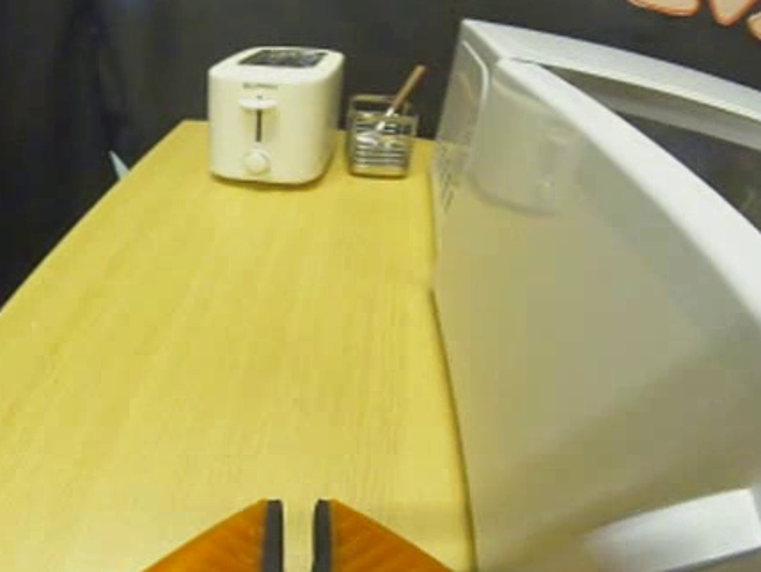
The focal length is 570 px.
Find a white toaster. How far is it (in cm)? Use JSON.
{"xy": [275, 114], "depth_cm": 53.0}
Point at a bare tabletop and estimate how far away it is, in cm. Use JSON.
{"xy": [178, 370], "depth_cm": 37.6}
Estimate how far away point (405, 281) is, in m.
0.486
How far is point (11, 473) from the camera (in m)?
0.291
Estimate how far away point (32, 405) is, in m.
0.334
